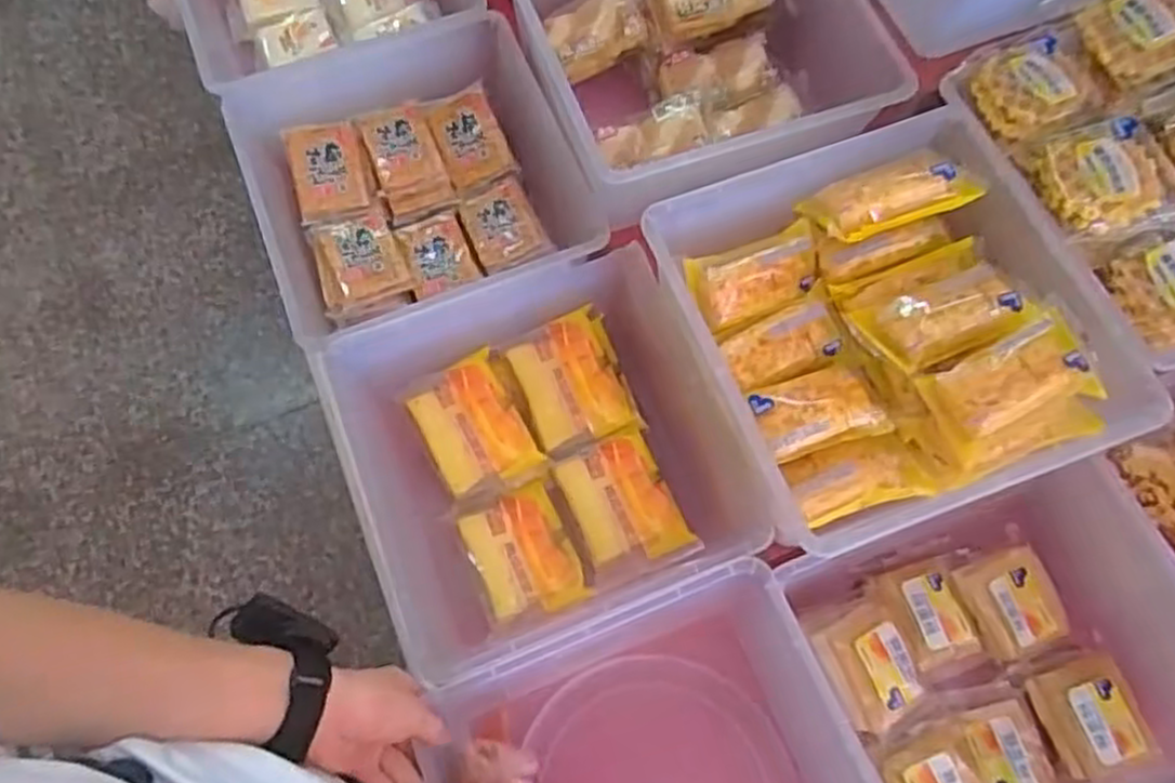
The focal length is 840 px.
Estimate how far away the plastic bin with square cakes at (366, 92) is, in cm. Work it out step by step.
Edges: (257, 222), (556, 123)
Physical size ≈ 31.5 cm
Apparent size = √((556 − 257)² + (222 − 123)²) = 315 px
Distance = focal length × physical size ÷ apparent size = 840 × 31.5 ÷ 315 = 84.0 cm
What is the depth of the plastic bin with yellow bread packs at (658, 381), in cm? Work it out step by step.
Edges: (360, 523), (717, 398)
Physical size ≈ 34.1 cm
Apparent size = √((717 − 360)² + (523 − 398)²) = 378 px
Distance = focal length × physical size ÷ apparent size = 840 × 34.1 ÷ 378 = 75.8 cm
